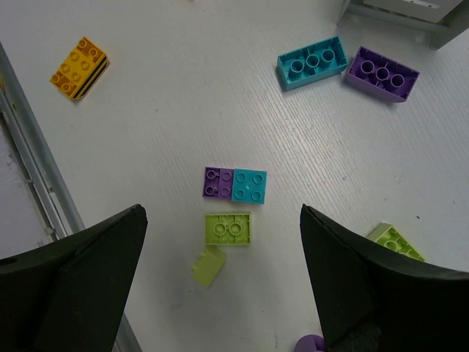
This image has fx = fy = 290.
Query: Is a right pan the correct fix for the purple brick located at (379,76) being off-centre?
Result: yes
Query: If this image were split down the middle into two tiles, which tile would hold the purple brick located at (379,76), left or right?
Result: right
